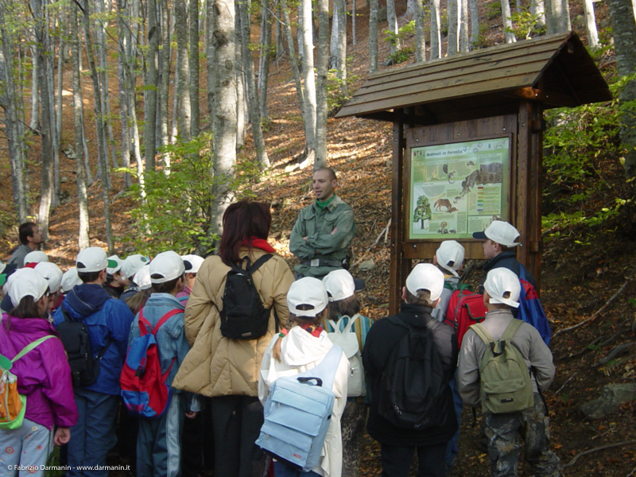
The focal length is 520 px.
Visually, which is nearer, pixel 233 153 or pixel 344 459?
pixel 344 459

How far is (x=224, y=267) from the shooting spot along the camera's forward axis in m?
3.91

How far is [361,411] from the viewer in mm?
3740

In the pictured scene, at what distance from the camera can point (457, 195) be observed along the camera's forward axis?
17.0ft

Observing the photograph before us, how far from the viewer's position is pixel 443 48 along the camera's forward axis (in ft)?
86.1

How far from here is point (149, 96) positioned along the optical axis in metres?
14.0

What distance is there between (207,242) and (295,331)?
4400 millimetres

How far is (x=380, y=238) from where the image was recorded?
32.7ft

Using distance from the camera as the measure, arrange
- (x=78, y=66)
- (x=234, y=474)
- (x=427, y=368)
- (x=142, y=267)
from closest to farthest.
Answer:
(x=427, y=368), (x=234, y=474), (x=142, y=267), (x=78, y=66)

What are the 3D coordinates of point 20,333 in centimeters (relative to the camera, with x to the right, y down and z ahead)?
(-215, 69, 373)

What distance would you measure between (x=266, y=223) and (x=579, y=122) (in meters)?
5.26

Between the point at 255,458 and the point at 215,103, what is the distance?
5.16 meters

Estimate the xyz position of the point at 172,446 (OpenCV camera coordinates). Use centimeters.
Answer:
(-120, 171, 423)

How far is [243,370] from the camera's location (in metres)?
3.79

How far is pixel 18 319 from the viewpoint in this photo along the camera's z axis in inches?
146

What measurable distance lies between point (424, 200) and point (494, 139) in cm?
93

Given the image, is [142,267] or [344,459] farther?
[142,267]

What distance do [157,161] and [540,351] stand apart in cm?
2308

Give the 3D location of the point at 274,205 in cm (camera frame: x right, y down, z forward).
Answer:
(-108, -82, 1290)

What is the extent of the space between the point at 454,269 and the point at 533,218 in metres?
1.01

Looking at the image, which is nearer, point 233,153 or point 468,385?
point 468,385

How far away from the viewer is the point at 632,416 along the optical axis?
455 cm

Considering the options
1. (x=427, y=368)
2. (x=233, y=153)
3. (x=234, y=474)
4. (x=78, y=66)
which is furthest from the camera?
(x=78, y=66)
